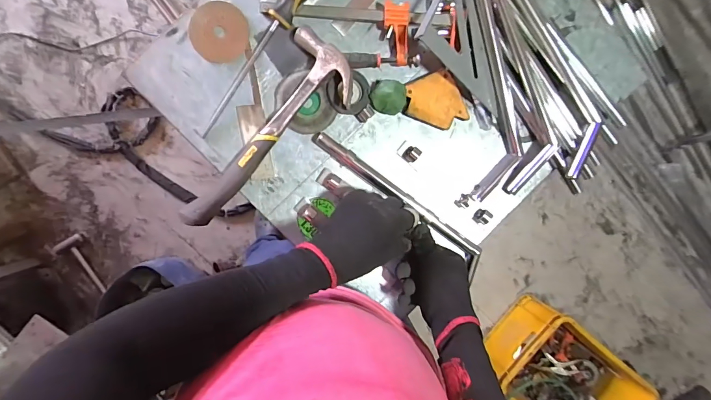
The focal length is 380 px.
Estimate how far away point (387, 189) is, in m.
0.56
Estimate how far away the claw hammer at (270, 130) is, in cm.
53.0
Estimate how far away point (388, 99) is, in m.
0.53
